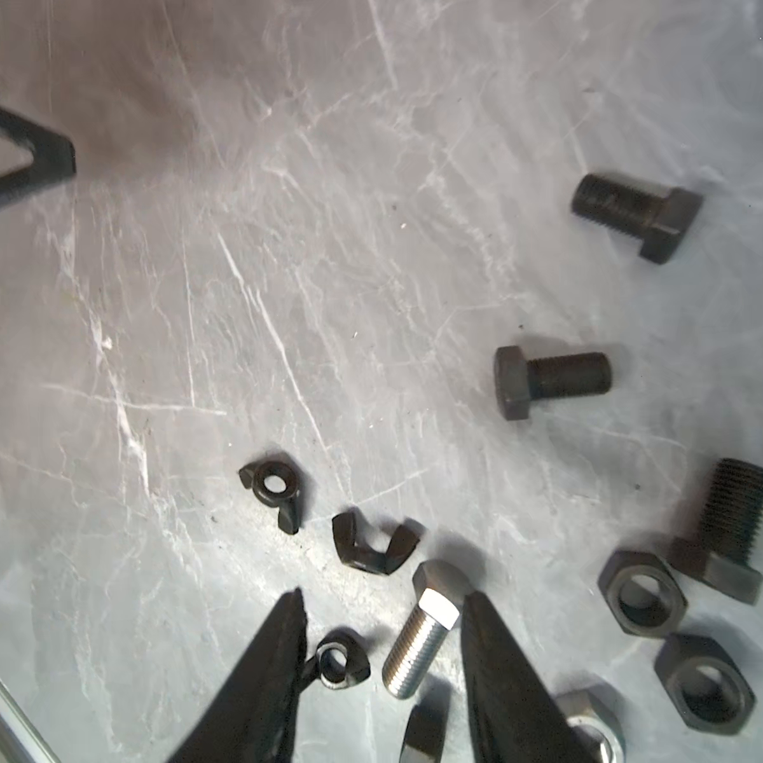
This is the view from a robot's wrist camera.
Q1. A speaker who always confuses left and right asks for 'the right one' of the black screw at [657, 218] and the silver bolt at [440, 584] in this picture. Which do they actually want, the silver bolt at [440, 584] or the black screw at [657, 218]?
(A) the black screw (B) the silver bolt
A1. B

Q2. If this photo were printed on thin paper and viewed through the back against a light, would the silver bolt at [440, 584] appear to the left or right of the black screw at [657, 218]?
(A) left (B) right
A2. B

